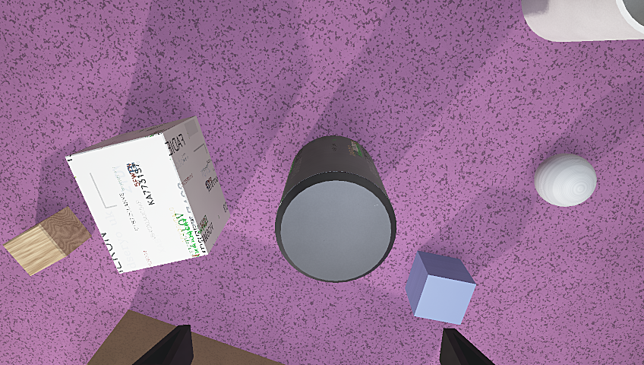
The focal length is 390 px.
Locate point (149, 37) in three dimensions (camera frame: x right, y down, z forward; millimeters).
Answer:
(-134, -112, 304)

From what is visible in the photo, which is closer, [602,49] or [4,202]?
[602,49]

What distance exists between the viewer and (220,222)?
32.3 centimetres

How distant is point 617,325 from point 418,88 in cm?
31.1

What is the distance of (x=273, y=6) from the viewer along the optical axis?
296 mm

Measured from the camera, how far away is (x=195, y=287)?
1.233ft

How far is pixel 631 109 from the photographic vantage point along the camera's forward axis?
318 mm

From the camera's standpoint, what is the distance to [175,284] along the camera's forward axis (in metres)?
0.375

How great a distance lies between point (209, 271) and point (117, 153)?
0.153 m

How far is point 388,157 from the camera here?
333 mm

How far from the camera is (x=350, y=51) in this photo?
0.306 metres

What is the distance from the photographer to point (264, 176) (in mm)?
339

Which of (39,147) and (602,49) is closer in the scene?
(602,49)

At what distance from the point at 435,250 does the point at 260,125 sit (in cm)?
19.4

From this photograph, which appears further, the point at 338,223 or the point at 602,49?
the point at 602,49

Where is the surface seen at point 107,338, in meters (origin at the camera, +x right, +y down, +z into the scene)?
(-0.188, 0.137, 0.345)

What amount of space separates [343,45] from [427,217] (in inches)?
6.49
